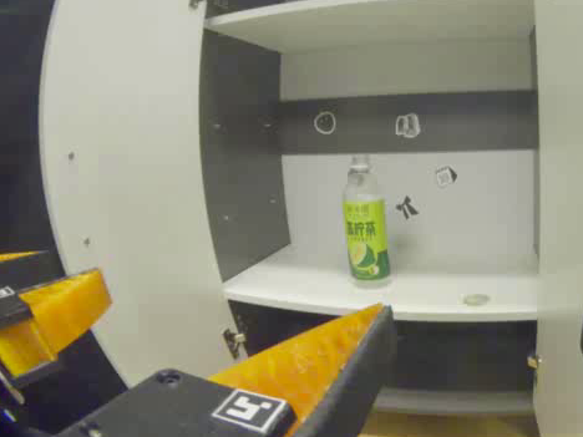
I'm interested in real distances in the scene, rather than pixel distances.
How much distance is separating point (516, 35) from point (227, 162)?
1.667 feet

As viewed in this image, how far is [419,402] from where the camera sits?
56.7cm

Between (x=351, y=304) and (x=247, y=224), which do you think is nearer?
(x=351, y=304)

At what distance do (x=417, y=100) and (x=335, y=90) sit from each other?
0.504 feet

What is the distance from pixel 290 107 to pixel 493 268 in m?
0.481

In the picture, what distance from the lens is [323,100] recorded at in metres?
0.692

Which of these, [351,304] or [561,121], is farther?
[351,304]

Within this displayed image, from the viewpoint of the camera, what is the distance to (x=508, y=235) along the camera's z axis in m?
0.586

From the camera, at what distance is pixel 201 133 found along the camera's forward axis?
0.538m

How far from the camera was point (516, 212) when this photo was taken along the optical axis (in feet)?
1.869

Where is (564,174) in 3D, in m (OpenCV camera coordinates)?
(0.214, -0.035, 0.259)

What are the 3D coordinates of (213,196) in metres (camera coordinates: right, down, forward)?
(-0.115, -0.031, 0.576)

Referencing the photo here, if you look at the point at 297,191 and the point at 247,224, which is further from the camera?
the point at 297,191

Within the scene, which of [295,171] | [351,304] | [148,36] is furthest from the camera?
[295,171]

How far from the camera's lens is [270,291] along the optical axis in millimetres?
560

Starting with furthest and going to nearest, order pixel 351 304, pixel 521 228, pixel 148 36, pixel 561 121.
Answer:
1. pixel 521 228
2. pixel 351 304
3. pixel 148 36
4. pixel 561 121

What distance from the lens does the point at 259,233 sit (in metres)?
0.691

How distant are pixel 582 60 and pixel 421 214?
48.6 centimetres

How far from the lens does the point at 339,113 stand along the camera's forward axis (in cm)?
68.2

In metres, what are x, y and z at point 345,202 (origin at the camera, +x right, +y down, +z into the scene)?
(0.075, -0.025, 0.547)

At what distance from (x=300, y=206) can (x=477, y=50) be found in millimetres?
452

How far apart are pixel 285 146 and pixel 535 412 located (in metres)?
0.673

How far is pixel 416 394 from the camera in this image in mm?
585
